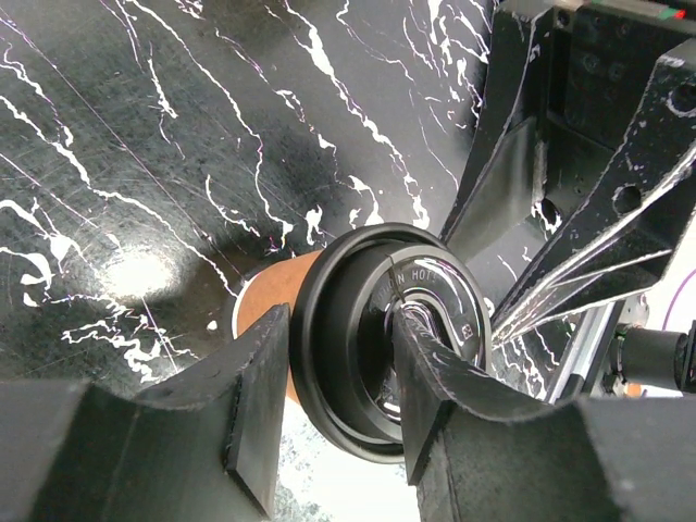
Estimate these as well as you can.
- pixel (208, 81) range from camera: 0.213 m
- pixel (644, 280) camera distance: 0.175 m
- depth to pixel (230, 373): 0.085 m
- measured depth of pixel (360, 501): 0.266 m
- camera range to pixel (556, 84): 0.168 m
- estimated 3D distance, pixel (208, 81) to pixel (230, 373): 0.178 m
- pixel (104, 251) observed depth: 0.184 m
